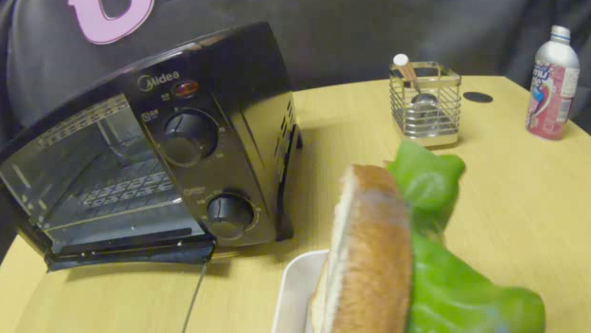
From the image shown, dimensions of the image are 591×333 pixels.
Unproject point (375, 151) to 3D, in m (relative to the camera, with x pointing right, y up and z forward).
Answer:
(0.099, 0.024, 0.385)

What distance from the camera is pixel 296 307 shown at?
0.20m

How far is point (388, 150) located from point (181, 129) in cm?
27.1

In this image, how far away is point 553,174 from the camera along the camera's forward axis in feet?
0.90

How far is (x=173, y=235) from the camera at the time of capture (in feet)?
0.90

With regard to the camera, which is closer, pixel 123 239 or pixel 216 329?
pixel 216 329

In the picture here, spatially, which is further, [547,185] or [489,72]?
[489,72]

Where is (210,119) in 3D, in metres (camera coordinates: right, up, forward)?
(-0.054, 0.036, 0.193)

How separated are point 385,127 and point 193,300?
355 mm

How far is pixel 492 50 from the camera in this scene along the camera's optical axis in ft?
1.87

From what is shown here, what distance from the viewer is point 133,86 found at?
0.575 feet

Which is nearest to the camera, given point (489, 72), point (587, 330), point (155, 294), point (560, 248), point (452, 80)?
point (587, 330)

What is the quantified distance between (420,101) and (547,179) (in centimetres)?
18.6

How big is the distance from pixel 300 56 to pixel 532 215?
22.42 inches

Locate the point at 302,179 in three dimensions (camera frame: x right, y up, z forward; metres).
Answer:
(0.008, -0.018, 0.366)

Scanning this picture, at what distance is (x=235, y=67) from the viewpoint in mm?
217

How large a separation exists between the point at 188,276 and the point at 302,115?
1.174 ft

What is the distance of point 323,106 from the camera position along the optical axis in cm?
54.7

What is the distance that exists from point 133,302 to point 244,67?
0.874 ft

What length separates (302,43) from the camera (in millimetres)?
624

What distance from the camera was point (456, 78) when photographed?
1.061ft

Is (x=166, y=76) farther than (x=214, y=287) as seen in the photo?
No

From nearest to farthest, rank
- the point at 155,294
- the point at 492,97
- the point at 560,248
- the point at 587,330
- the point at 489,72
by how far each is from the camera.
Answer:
1. the point at 587,330
2. the point at 560,248
3. the point at 155,294
4. the point at 492,97
5. the point at 489,72
